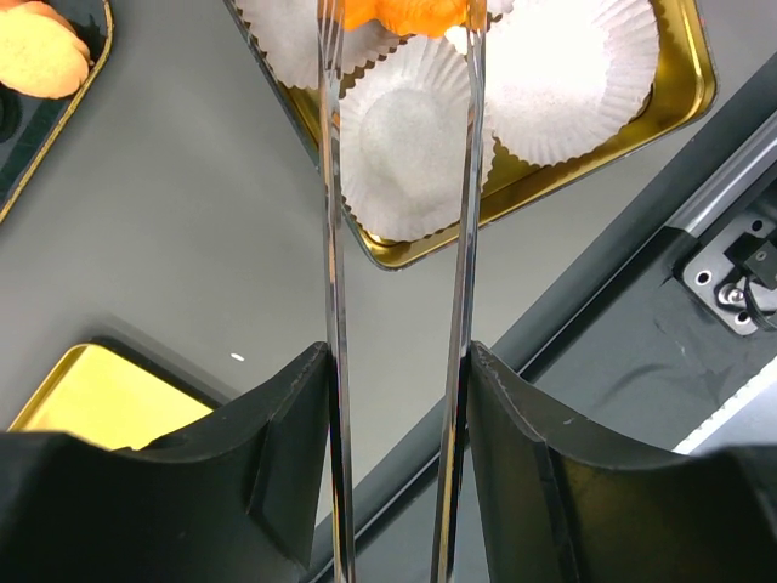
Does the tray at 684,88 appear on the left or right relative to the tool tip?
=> right
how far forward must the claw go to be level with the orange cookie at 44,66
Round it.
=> 0.13 m
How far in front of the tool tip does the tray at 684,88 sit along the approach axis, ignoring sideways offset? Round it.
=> 0.13 m
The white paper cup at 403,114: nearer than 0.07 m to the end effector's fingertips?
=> no
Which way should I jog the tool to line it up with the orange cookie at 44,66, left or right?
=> left
